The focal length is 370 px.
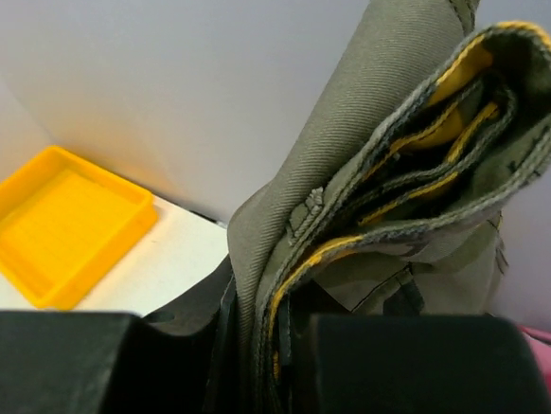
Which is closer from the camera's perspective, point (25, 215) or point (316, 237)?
point (316, 237)

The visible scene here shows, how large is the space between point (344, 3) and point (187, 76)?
21.0 cm

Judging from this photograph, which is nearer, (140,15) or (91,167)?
(140,15)

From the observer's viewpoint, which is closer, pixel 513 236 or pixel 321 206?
pixel 321 206

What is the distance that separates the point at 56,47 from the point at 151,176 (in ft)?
0.815

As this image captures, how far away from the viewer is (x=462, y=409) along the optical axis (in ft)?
0.093

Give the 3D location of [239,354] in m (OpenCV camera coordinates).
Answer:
(-0.009, 0.035, 0.088)

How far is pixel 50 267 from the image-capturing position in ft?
2.231

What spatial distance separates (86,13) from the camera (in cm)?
41.8

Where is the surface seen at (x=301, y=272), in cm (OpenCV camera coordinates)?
(0.6, 1.5, 8.5)

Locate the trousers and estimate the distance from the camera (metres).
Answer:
(356,166), 0.085 metres

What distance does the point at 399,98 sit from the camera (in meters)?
0.086

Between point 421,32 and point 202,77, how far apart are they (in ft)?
1.085

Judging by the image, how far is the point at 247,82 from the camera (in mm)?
351

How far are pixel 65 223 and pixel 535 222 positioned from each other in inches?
30.85

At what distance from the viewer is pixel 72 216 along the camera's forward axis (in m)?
0.760

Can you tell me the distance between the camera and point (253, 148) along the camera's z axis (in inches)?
16.85

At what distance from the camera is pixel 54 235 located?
2.407 feet
